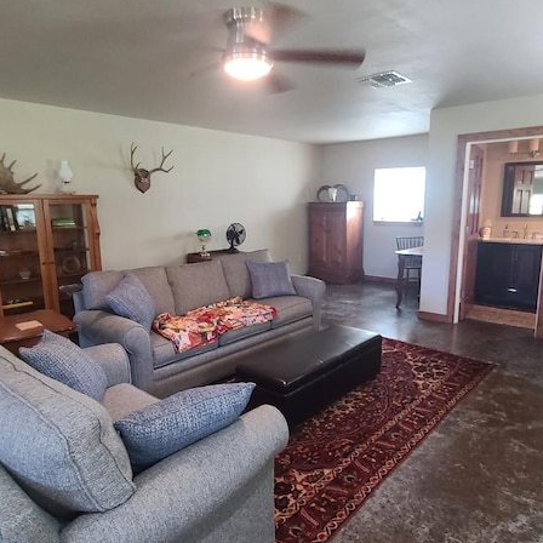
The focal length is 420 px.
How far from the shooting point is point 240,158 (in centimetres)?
653

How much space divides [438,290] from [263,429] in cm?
417

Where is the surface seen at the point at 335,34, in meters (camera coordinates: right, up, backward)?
(0.39, 1.44, -2.62)

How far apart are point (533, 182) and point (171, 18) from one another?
17.8ft

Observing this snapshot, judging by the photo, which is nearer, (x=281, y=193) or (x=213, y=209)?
(x=213, y=209)

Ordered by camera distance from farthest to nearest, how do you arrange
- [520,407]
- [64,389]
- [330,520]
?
[520,407] > [330,520] > [64,389]

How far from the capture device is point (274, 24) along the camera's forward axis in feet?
7.99

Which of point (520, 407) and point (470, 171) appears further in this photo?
point (470, 171)

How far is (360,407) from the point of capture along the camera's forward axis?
2.98 m

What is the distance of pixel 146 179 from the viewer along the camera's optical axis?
521cm

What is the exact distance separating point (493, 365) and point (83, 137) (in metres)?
4.76

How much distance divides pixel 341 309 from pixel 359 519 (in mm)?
3921

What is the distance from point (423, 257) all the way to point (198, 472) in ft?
14.9

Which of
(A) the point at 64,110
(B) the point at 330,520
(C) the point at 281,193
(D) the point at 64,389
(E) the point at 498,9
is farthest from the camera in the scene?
(C) the point at 281,193

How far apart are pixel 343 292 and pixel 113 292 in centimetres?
435

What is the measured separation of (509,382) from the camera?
11.1ft

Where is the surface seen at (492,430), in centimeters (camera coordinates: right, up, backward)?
(143, -103, -268)

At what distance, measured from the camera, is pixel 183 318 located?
3.46 meters

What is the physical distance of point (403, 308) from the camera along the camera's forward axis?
5787 millimetres

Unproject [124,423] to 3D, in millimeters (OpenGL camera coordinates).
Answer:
(-446, -462, -1272)

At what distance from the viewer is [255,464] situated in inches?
55.5

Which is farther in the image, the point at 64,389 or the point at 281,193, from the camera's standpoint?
the point at 281,193

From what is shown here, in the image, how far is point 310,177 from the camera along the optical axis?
7.97 meters
